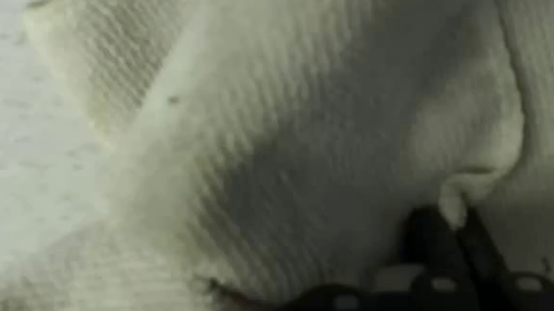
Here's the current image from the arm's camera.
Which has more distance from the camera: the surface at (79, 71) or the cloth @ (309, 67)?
The surface at (79, 71).
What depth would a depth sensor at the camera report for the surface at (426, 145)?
0.154 m.
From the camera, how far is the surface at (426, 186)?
0.158 m.
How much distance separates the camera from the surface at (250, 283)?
0.140 m.
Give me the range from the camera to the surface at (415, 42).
0.140 m.
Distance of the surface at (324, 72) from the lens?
0.133 m.
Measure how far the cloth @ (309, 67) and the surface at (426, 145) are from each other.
0.037 m.
